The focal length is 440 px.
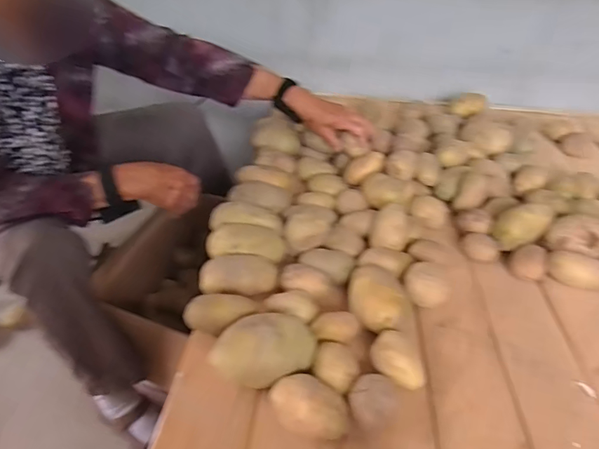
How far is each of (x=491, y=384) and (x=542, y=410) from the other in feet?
0.192

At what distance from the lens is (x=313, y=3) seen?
3.473 ft

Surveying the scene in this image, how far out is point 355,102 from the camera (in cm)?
114.8

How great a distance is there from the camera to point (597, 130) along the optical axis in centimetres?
108.9

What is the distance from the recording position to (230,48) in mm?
1009

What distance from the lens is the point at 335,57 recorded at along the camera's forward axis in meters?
1.136

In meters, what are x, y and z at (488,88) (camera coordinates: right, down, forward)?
(0.493, -0.354, 1.147)

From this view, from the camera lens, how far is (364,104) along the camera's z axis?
3.713 feet

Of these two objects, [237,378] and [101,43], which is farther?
[101,43]

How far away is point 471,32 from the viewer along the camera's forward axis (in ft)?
3.635

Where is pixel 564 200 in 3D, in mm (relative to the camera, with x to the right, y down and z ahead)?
(484, -43, 802)

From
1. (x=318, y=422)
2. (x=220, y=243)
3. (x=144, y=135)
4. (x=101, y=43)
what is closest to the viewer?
(x=318, y=422)

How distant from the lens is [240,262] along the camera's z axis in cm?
61.4

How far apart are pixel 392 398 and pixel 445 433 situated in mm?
82

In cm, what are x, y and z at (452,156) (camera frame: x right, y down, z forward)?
(29.3, -13.1, 84.5)

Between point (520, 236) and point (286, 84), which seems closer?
point (520, 236)

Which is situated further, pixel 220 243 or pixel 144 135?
pixel 144 135

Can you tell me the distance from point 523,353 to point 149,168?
62.4cm

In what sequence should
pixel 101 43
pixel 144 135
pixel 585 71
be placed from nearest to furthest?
pixel 101 43 < pixel 144 135 < pixel 585 71

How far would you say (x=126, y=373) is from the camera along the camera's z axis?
32.12 inches

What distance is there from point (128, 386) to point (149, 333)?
10.2cm

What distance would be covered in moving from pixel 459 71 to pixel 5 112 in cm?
101.7

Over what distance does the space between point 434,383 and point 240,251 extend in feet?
1.034
